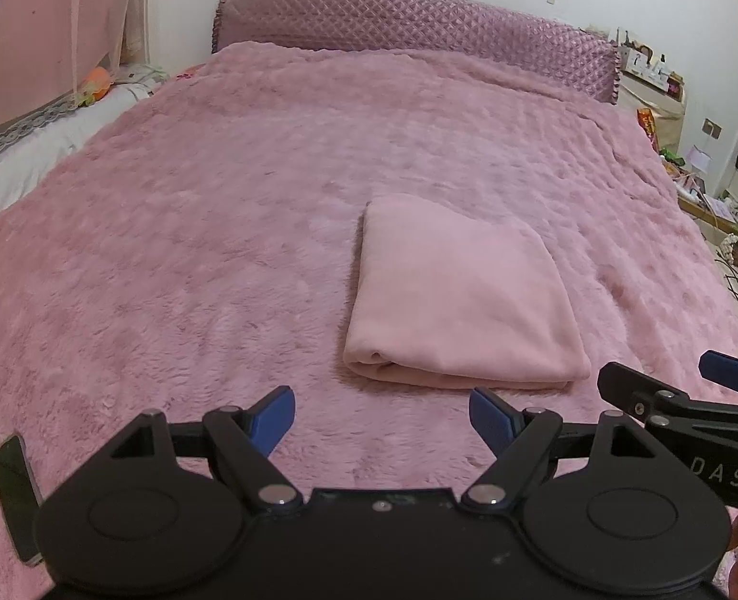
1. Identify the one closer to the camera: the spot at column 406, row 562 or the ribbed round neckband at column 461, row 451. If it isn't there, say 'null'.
null
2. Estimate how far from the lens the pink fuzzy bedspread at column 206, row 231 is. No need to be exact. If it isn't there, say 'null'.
Its depth is about 519mm.
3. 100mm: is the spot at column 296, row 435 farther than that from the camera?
yes
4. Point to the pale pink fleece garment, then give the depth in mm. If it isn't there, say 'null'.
column 460, row 293, 361mm
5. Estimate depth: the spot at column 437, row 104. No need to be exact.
Approximately 1095mm.
